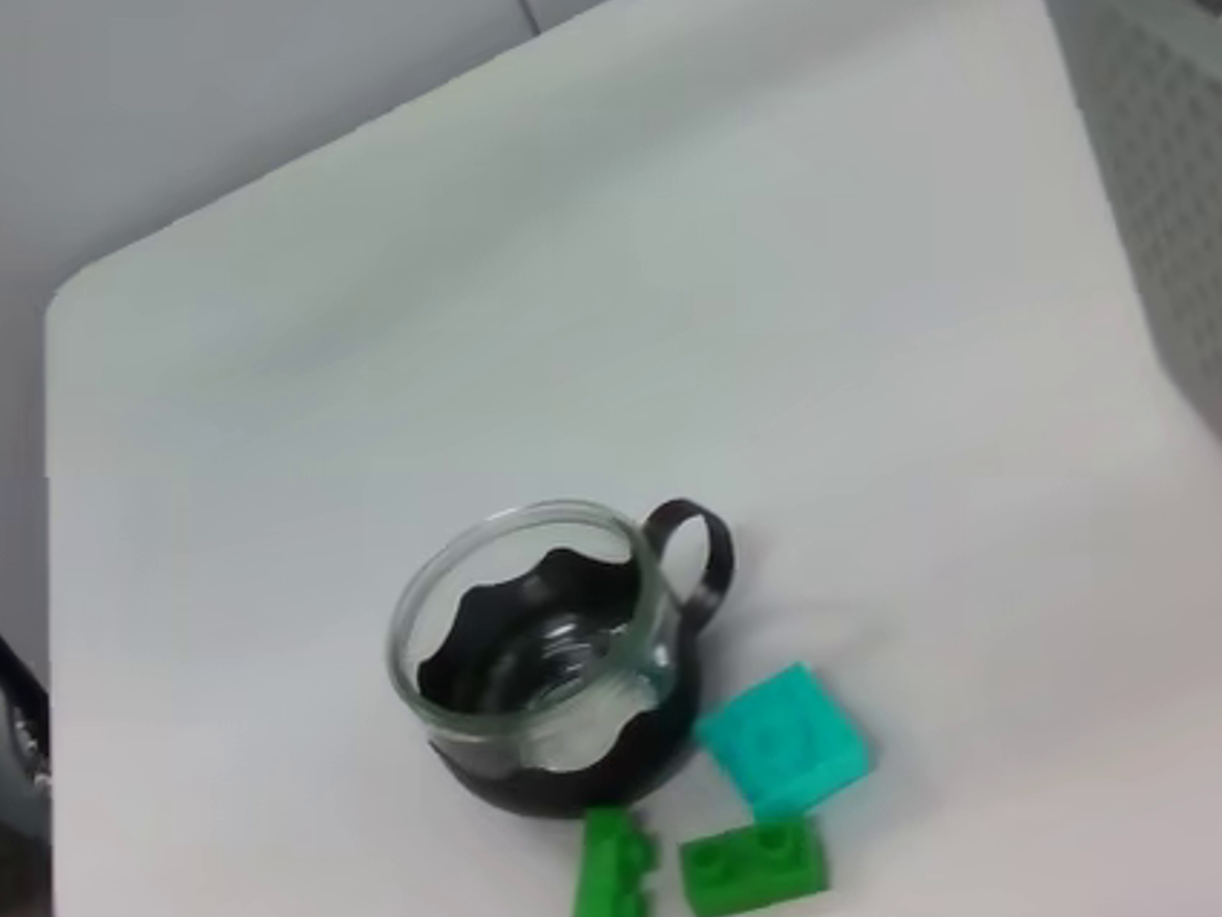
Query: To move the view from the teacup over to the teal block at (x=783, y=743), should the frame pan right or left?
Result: right
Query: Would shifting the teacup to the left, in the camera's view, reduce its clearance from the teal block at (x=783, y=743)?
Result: no
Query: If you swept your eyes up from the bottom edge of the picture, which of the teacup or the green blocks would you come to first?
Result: the green blocks
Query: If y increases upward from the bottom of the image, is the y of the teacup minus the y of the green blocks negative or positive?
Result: positive
